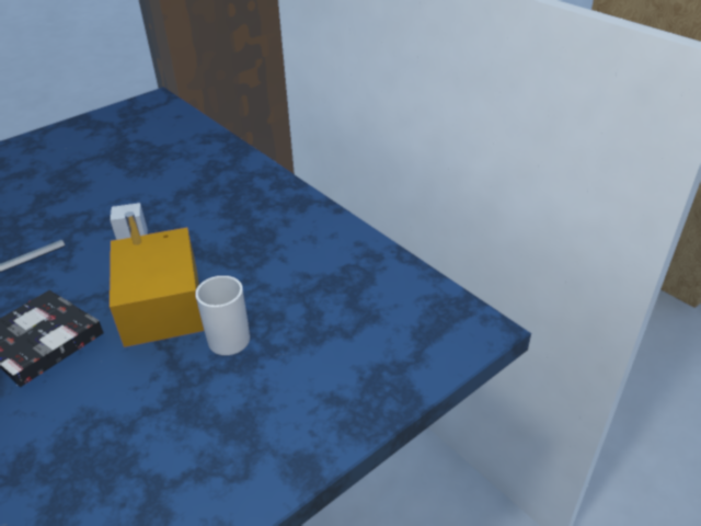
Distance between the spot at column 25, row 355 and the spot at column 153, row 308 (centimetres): 13.5
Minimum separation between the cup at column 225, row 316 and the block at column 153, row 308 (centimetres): 0.8
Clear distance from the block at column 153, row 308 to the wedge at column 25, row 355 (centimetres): 2.0
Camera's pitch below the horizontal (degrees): 40
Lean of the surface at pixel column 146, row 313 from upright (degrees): 0
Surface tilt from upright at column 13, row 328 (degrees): 80
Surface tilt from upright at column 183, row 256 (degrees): 90
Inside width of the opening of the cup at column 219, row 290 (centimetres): 4.1
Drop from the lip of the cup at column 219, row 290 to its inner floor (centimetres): 6.6
